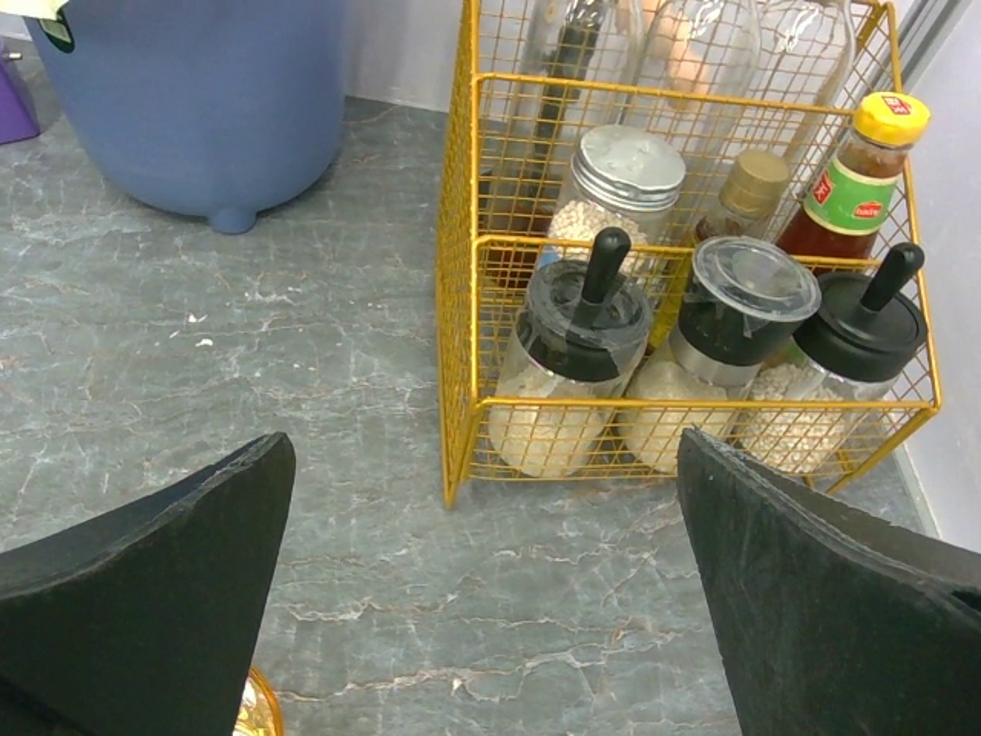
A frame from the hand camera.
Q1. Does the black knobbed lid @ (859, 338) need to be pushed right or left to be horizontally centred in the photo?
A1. left

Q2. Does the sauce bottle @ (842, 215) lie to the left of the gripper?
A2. no

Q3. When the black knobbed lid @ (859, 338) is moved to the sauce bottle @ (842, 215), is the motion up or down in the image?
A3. up

